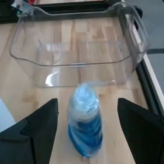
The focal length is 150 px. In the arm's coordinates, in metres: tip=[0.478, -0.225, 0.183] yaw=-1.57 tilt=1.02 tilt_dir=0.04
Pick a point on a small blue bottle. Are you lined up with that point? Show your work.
Small blue bottle: pixel (84, 120)
Where the gripper would land if lowered straight down: (90, 137)
Error right in the picture ≈ -0.006 m
Error up in the picture ≈ 0.009 m
Picture right, in the arm's axes = (cos(yaw), sin(yaw)) = (cos(-1.57), sin(-1.57)) = (0.001, -1.000)
Picture up, in the arm's axes = (-sin(yaw), cos(yaw)) = (1.000, 0.001)
Move = error right × picture right + error up × picture up = -0.006 × (0.001, -1.000) + 0.009 × (1.000, 0.001) = (0.009, 0.006) m
Target = tip + move = (0.478, -0.225) + (0.009, 0.006) = (0.487, -0.219) m
Length of the move = √(0.009² + 0.006²) = 0.011 m
Lined up (within 0.02 m)? 0.011 < 0.02, so yes
